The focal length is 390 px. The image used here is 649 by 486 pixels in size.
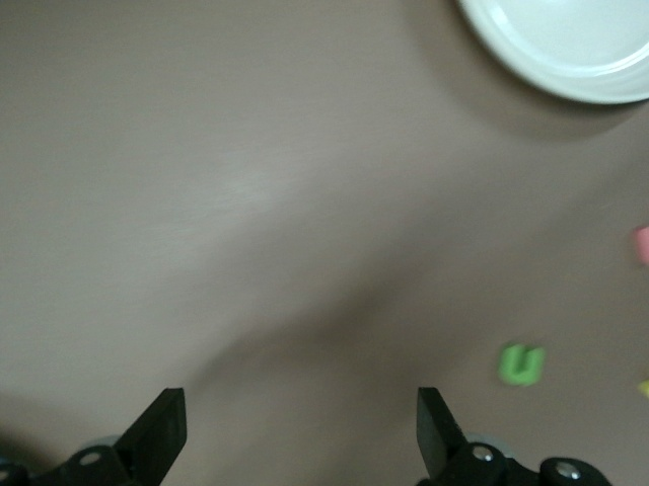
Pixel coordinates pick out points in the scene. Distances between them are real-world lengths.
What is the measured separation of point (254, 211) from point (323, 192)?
0.04 metres

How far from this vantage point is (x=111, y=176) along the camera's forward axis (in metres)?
0.22

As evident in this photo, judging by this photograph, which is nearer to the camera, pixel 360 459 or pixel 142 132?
pixel 142 132

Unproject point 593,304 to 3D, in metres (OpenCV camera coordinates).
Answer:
(0.176, 0.037, 0.258)

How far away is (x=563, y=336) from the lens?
0.26 meters

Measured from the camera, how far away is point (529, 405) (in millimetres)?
257

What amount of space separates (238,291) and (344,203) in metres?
0.08

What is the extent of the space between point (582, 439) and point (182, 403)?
0.867 ft

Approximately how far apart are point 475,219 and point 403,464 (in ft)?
0.54

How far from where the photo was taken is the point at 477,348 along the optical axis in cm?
25.1

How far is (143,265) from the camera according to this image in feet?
0.74

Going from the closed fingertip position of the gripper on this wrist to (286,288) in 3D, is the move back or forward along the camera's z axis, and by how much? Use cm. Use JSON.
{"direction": "forward", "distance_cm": 7.2}

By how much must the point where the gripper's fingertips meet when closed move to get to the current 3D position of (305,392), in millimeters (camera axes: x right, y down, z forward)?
(-3, 27, 77)

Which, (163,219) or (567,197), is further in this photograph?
(567,197)

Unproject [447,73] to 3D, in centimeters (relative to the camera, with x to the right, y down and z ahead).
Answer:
(7.3, -10.6, 23.8)

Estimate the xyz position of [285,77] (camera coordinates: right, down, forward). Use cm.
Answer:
(-2.5, -9.9, 22.8)

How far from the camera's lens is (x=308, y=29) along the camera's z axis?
0.23 meters

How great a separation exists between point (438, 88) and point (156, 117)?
0.17 meters

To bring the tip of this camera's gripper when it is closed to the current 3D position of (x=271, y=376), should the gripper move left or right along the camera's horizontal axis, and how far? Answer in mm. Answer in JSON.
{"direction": "left", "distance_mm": 24}

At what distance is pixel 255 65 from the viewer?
0.23 m

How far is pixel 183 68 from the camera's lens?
0.729 ft

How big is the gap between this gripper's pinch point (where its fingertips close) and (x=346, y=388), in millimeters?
86

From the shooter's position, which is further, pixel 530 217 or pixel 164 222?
pixel 530 217

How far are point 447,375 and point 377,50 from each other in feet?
0.67

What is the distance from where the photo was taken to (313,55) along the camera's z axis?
229mm
